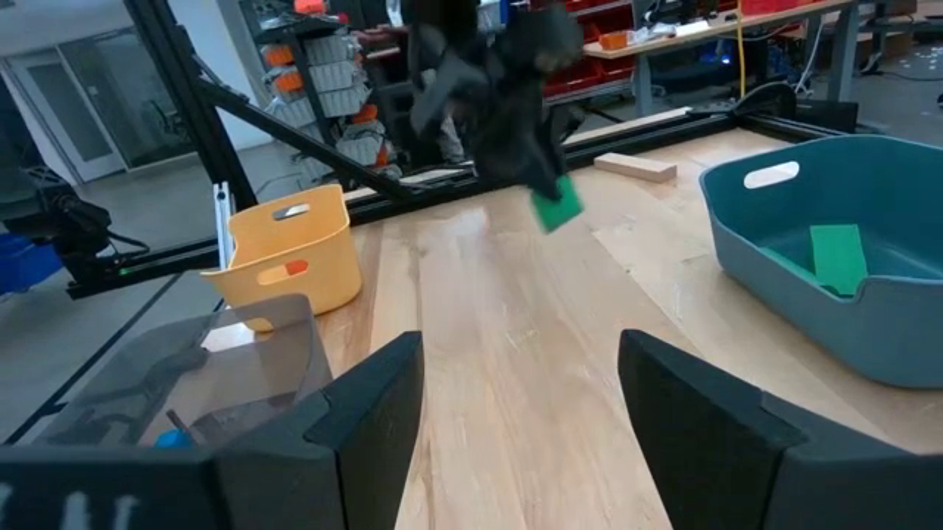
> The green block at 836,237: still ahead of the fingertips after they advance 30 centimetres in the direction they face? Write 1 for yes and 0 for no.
0
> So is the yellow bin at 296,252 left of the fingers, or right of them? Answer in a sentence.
Aligning the TCP with the yellow bin at 296,252 requires a shift to the left.
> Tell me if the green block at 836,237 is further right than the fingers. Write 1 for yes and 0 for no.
1
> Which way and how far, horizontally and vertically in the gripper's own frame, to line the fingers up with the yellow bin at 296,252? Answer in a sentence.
In the gripper frame, pointing the fingers straight at the yellow bin at 296,252 calls for a shift of 0.170 metres left and 0.083 metres down.
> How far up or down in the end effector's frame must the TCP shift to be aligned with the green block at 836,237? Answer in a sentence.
For the arm to point straight at the green block at 836,237, its up/down shift in the gripper's own frame is 0.048 metres down.
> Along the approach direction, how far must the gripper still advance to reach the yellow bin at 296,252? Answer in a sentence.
In the gripper's forward direction, the gap from the tips to the yellow bin at 296,252 measures 0.309 metres.
